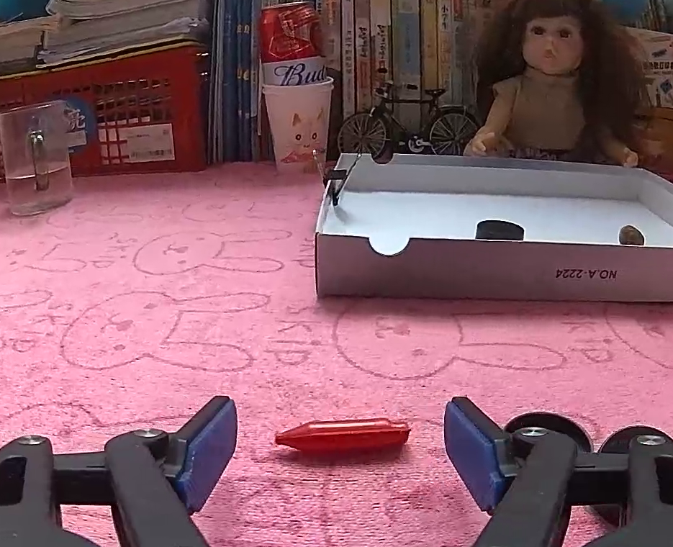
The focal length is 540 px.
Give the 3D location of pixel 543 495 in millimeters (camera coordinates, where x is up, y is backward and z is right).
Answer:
(-35, -75, 33)

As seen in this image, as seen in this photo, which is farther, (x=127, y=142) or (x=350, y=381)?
(x=127, y=142)

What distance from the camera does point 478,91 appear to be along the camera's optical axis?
22.10 inches

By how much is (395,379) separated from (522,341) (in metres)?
0.069

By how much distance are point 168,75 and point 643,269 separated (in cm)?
52.3

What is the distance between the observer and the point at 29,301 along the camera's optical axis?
287 mm

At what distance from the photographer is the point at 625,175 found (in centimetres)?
46.6

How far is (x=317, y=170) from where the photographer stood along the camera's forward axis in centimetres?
57.9

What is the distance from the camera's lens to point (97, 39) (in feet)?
1.792

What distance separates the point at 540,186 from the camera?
18.77 inches

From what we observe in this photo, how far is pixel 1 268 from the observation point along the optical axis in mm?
337

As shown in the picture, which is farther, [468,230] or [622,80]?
[622,80]

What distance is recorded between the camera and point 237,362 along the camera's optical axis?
0.764 feet

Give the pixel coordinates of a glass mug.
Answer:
(35, 159)

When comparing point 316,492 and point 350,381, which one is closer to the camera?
point 316,492

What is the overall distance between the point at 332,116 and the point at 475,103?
6.76 inches

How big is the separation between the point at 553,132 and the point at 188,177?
1.310 feet

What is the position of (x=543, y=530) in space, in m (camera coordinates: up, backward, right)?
(-0.036, -0.066, 0.029)
